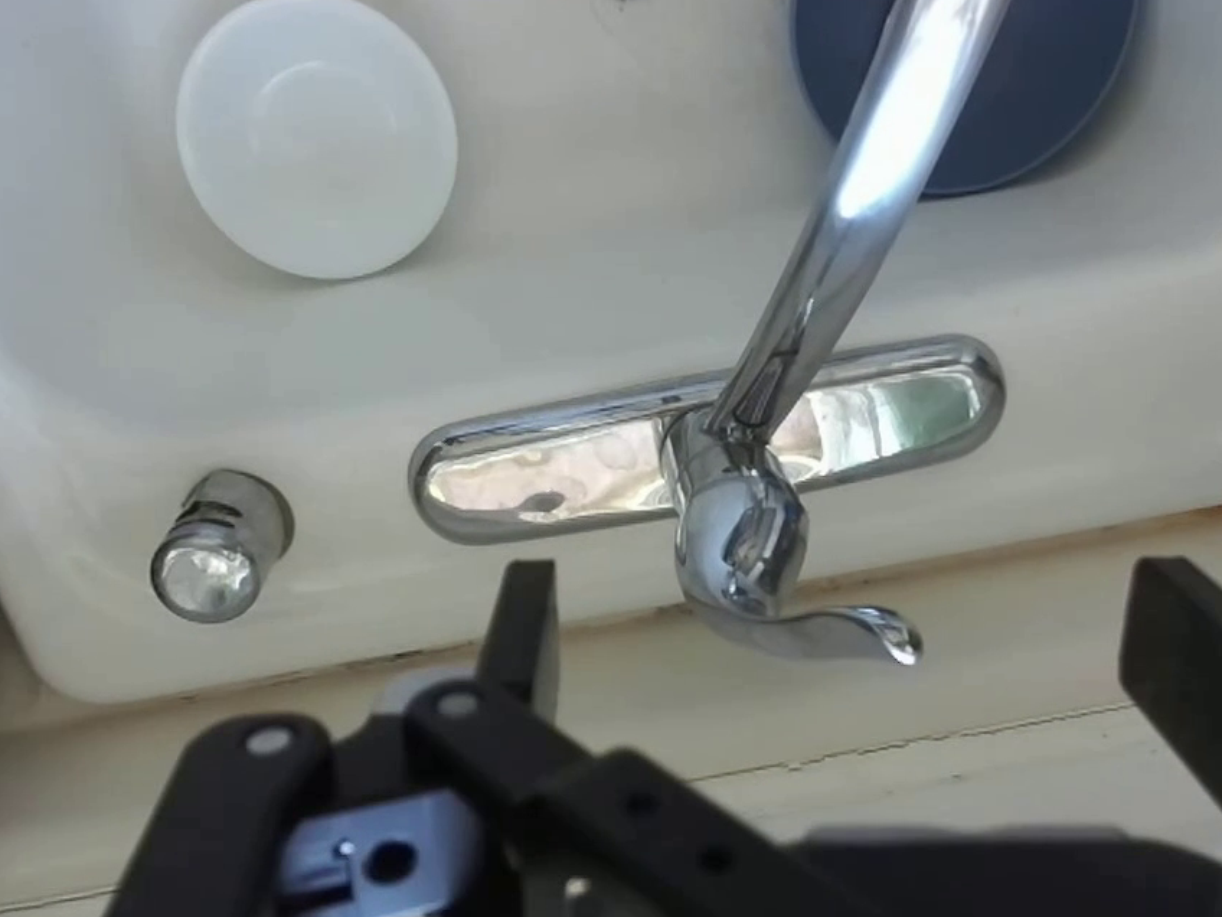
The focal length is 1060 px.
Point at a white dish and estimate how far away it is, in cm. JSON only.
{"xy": [320, 134], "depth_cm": 53.5}
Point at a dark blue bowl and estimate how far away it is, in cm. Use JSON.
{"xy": [1044, 82], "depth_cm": 53.0}
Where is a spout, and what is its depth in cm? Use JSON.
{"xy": [863, 192], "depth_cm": 30.0}
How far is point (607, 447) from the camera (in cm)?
44.1
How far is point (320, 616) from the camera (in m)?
0.464
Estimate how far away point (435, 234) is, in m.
0.566
